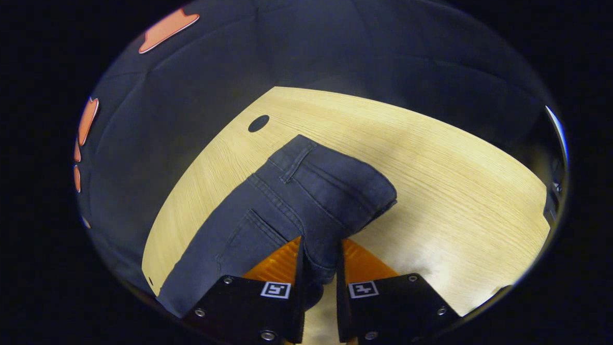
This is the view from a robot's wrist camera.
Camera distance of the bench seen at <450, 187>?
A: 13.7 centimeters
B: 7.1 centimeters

A

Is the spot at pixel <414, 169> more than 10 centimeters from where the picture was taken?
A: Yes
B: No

A

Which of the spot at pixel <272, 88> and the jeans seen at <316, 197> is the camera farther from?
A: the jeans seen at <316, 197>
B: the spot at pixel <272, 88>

B

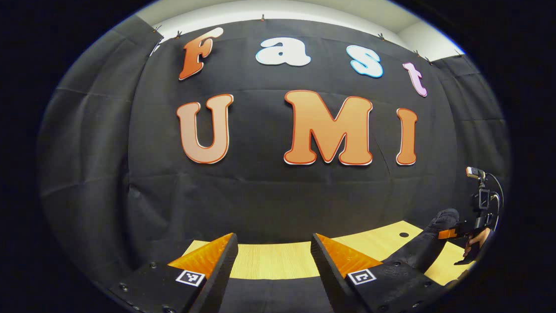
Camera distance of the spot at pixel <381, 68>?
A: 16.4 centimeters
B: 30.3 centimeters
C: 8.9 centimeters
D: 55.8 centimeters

D

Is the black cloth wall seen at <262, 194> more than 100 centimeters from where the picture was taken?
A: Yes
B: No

B

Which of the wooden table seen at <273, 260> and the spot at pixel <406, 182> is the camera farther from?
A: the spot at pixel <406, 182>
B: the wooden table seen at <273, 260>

A

